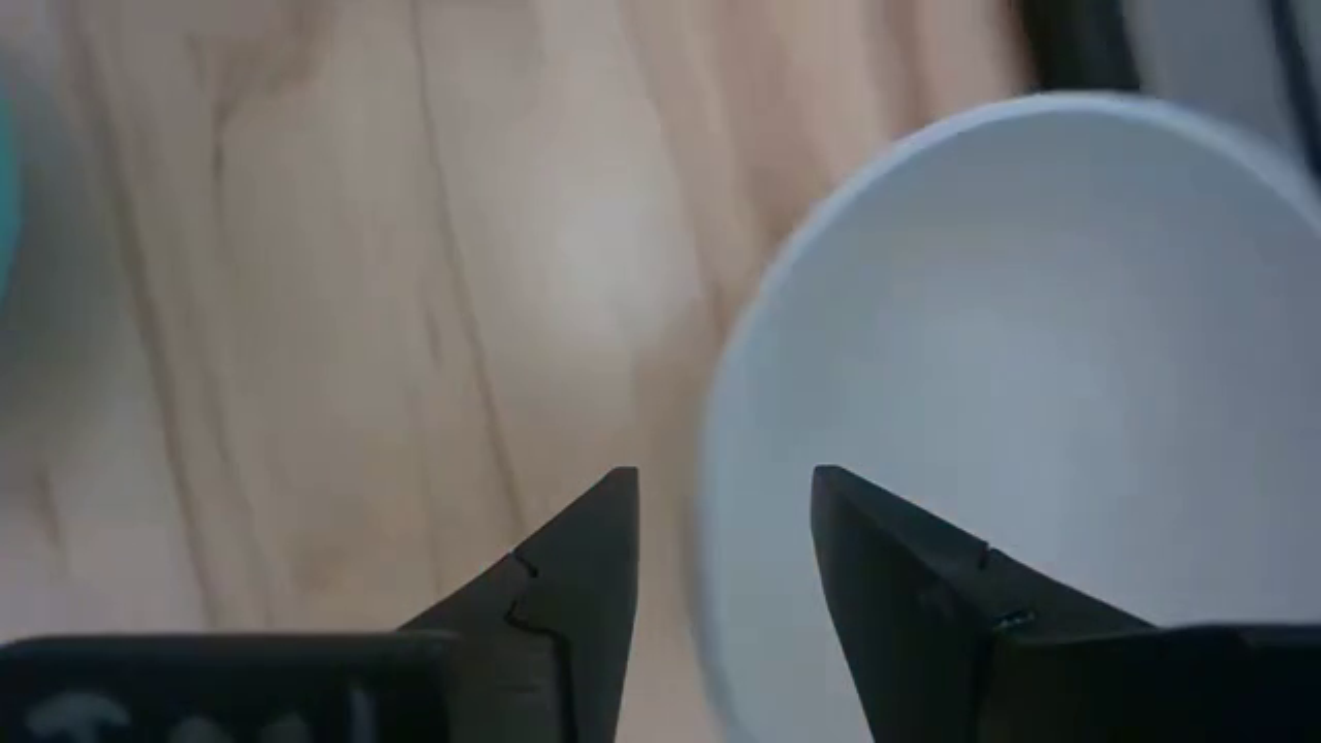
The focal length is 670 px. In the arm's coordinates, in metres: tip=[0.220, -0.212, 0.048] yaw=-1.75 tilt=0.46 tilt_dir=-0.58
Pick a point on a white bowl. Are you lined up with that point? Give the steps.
White bowl: at (1024, 343)
Where the gripper would land: (656, 463)
Gap right in the picture ≈ 0.101 m
Gap up in the picture ≈ 0.032 m
Picture right, in the arm's axes = (cos(yaw), sin(yaw)) = (cos(-1.75), sin(-1.75)) = (-0.178, -0.984)
Picture up, in the arm's axes = (-sin(yaw), cos(yaw)) = (0.984, -0.178)
Move = gap right × picture right + gap up × picture up = 0.101 × (-0.178, -0.984) + 0.032 × (0.984, -0.178) = (0.014, -0.105) m
Target = tip + move = (0.220, -0.212) + (0.014, -0.105) = (0.234, -0.317) m
Distance to move = √(0.014² + (-0.105)²) = 0.106 m
Lined up (within 0.02 m)? 0.106 ≥ 0.02, so no
